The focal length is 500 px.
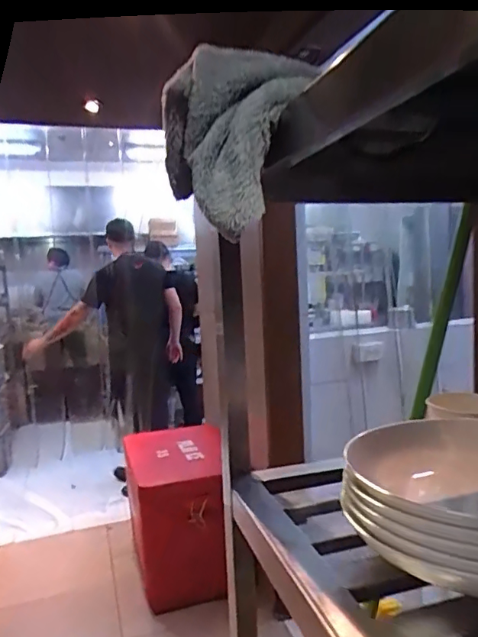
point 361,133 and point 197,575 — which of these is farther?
point 197,575

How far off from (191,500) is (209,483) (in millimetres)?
107

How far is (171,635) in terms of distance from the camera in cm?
195.0

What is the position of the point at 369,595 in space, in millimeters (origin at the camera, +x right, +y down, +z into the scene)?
(116, 246, 447)

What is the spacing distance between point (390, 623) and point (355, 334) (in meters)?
1.78

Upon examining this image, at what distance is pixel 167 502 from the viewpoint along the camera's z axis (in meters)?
2.10

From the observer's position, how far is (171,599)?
2.05m

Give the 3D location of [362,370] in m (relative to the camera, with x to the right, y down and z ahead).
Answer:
(0.510, 0.216, 2.079)

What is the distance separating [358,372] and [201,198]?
1787mm

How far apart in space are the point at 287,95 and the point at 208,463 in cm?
202.8

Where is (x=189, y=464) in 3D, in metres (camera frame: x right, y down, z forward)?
(-0.221, 0.654, 2.260)

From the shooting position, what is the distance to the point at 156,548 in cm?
212.8

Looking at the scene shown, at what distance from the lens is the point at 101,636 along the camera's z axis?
6.714 ft

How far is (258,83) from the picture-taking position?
1.380 feet

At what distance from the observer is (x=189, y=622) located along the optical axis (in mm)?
1973

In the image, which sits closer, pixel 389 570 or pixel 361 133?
pixel 361 133

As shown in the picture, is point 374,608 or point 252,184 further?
point 374,608

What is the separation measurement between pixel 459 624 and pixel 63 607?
232.7 cm

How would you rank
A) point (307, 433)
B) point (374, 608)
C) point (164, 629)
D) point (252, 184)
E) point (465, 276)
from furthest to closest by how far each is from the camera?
point (307, 433) → point (164, 629) → point (465, 276) → point (374, 608) → point (252, 184)

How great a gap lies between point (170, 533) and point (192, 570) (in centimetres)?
16.8

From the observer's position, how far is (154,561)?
2125 millimetres

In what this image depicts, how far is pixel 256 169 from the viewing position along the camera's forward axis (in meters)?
0.39

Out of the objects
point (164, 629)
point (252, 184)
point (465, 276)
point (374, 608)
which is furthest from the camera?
point (164, 629)
